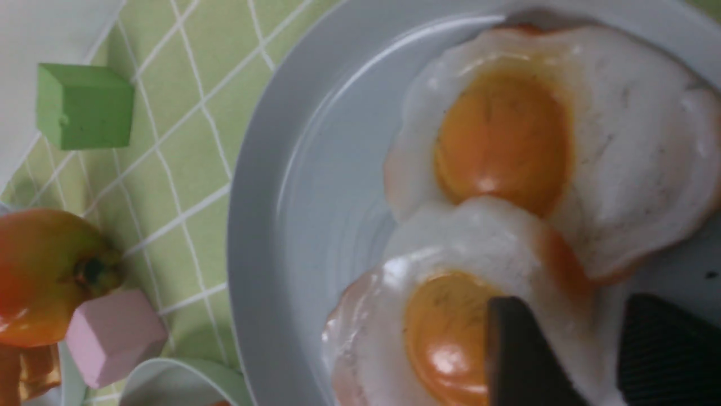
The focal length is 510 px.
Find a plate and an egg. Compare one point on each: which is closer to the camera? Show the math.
Plate: pixel (311, 224), depth ≈ 19.0 cm
Egg: pixel (561, 122), depth ≈ 11.9 cm
Compare the depths: 11.9 < 19.0
Closer to the camera: egg
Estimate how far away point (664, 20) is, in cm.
10.2
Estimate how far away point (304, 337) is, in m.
0.199
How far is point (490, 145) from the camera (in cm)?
13.0
